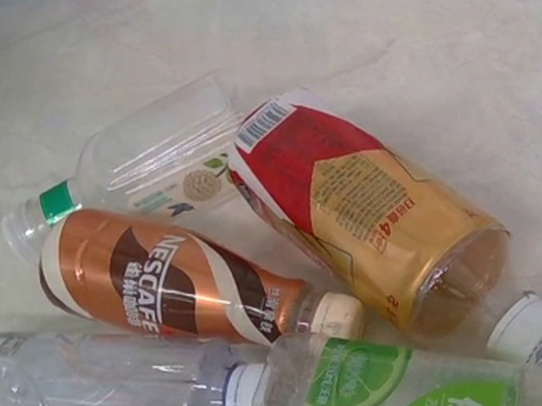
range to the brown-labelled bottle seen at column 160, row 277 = 0.300 m
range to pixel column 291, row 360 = 0.251 m
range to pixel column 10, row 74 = 0.583 m
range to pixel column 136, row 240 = 0.314 m
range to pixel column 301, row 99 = 0.327 m
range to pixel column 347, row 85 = 0.425 m
